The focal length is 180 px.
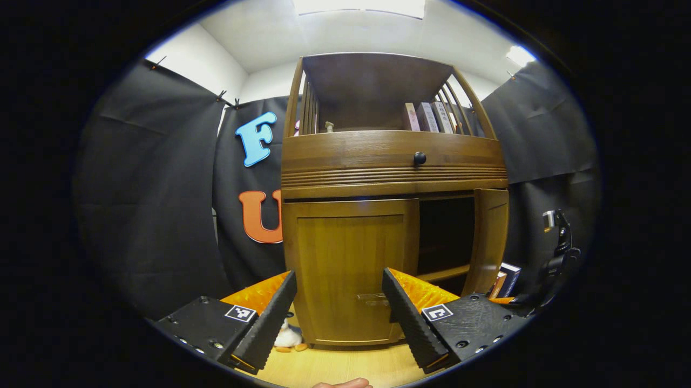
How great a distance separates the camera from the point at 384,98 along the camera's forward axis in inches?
25.81

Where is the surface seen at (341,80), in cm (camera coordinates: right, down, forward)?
(-1.0, -52.7, 54.8)

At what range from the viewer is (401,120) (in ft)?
2.37

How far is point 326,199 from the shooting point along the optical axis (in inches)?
11.90

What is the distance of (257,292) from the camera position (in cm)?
9.3

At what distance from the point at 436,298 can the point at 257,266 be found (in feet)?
3.01

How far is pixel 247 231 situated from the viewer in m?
0.75

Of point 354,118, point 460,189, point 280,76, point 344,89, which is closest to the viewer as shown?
point 460,189

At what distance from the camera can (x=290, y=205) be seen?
0.30 m

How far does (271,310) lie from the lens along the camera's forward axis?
76 millimetres

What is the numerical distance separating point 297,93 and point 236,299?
503mm

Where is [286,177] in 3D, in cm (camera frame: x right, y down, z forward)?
(-10.8, -4.0, 30.5)

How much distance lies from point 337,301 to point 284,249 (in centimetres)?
17.1

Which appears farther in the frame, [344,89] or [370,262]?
[344,89]

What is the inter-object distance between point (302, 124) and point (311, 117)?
0.16m

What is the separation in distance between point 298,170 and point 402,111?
2.055ft

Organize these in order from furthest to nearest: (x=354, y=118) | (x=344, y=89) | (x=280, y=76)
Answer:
(x=280, y=76) → (x=354, y=118) → (x=344, y=89)

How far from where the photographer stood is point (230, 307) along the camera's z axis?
62mm

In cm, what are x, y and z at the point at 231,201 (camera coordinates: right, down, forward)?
(-57.9, 3.1, 74.8)

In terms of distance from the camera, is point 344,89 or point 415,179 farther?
point 344,89

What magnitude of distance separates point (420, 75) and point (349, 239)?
741mm

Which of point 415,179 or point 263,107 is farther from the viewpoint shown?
point 263,107

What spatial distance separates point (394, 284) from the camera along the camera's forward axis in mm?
113
